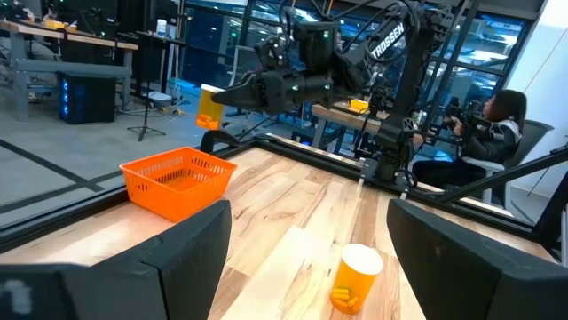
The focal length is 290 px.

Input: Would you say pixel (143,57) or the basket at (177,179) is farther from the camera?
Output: pixel (143,57)
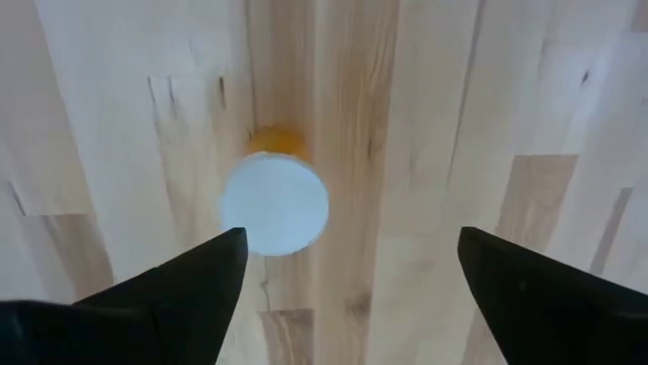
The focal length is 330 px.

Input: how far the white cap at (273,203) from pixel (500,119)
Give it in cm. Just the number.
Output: 15
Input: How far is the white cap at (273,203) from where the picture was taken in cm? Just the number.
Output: 13
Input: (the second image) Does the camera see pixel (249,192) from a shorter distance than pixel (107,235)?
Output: yep
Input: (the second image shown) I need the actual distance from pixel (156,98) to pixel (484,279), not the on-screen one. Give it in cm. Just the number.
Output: 17
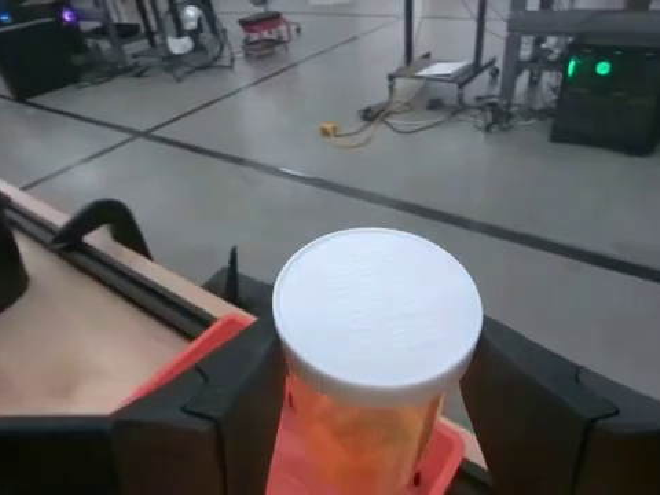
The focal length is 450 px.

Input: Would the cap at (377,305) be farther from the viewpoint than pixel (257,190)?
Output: nope
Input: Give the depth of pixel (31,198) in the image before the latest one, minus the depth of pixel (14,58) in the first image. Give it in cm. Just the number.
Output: -225
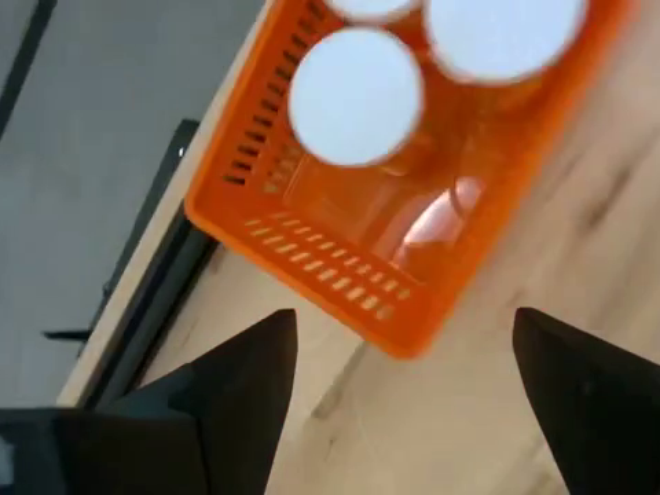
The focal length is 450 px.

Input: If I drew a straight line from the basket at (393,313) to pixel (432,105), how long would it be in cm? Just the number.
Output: 9
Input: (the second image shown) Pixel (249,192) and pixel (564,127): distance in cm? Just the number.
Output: 20
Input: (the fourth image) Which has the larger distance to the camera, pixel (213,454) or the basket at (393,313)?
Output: basket at (393,313)
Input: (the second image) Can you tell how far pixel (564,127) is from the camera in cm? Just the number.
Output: 21
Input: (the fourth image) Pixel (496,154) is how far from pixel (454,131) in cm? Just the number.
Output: 2
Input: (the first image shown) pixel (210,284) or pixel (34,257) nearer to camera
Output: pixel (210,284)
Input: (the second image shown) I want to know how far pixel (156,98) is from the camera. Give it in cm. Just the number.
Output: 17
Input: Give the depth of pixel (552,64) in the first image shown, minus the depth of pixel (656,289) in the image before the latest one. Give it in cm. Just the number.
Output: 152
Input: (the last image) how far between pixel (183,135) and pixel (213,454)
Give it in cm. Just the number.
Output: 63
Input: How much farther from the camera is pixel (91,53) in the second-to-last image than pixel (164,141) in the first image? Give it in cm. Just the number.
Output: 111
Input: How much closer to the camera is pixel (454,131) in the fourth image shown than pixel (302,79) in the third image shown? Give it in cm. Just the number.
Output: 335
